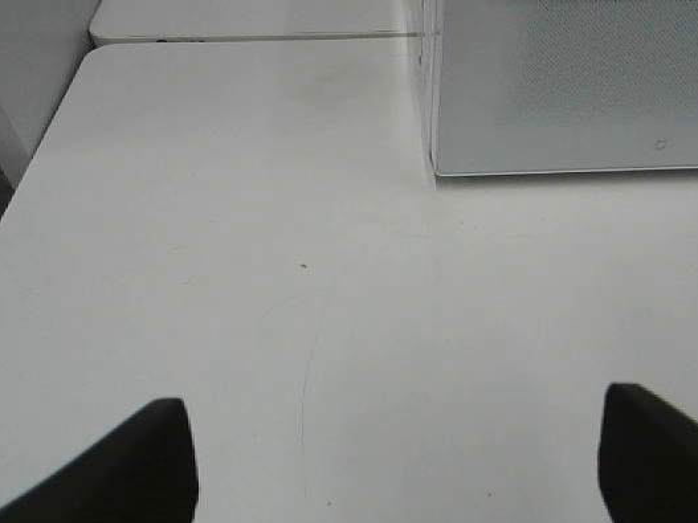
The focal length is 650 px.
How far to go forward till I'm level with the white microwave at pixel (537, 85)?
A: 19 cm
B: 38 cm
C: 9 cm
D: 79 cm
B: 38 cm

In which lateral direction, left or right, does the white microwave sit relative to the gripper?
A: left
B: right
B: right

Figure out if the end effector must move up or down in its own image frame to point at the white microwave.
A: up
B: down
A: up

